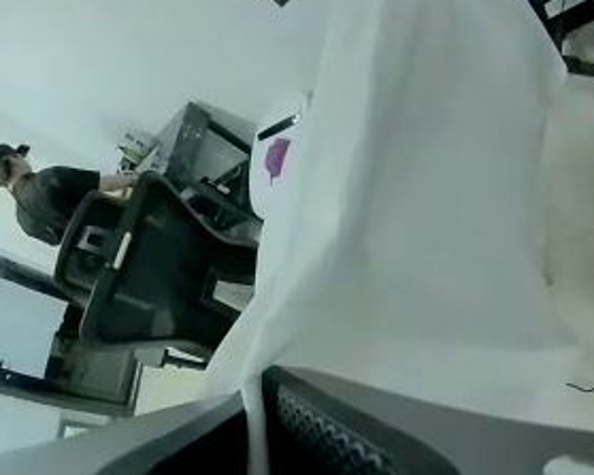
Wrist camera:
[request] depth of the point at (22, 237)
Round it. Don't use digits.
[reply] one hundred eighty-five centimetres
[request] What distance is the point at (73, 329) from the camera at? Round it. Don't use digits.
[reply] two hundred twenty-two centimetres
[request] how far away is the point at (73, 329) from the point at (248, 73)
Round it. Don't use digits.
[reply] two hundred thirty-seven centimetres
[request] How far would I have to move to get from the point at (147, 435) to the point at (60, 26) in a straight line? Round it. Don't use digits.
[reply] one hundred eighty-five centimetres
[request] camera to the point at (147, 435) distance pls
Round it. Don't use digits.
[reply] seven centimetres
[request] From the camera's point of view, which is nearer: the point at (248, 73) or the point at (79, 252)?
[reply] the point at (79, 252)
